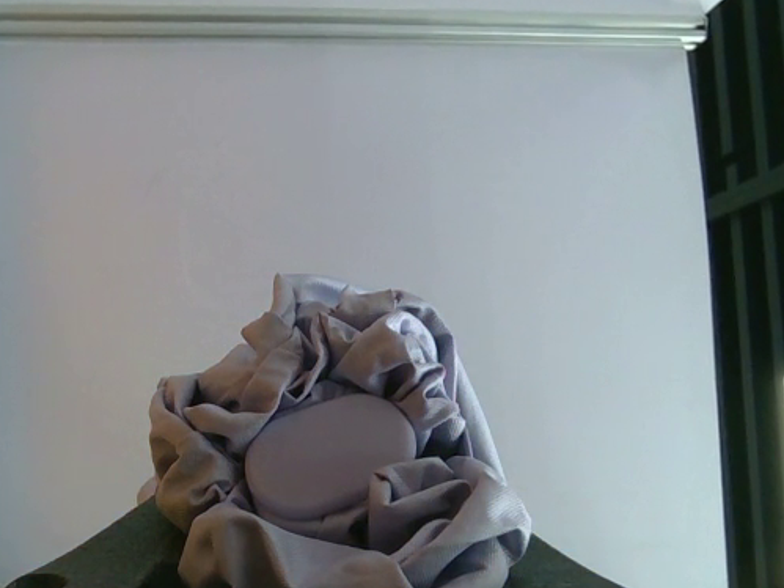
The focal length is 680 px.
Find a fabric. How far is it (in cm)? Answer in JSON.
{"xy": [341, 576], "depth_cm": 8.0}
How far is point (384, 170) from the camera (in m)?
0.87
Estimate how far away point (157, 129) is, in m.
0.84
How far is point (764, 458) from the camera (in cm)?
236.0
